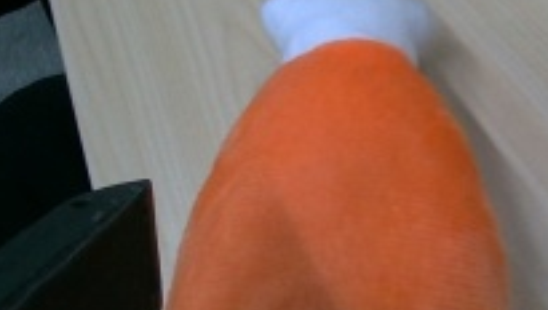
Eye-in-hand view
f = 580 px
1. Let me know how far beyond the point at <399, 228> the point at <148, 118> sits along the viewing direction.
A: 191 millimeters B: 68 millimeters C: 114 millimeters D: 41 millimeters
C
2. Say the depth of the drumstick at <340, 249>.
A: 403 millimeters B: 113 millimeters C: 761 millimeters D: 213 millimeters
B
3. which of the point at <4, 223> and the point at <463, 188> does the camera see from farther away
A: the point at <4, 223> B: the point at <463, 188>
A
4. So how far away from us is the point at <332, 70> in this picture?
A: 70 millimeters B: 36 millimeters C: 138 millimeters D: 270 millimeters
C
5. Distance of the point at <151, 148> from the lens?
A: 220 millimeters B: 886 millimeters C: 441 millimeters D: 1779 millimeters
A
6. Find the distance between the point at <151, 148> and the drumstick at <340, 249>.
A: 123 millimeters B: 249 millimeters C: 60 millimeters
A
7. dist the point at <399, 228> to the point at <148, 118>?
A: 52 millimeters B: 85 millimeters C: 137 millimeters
C
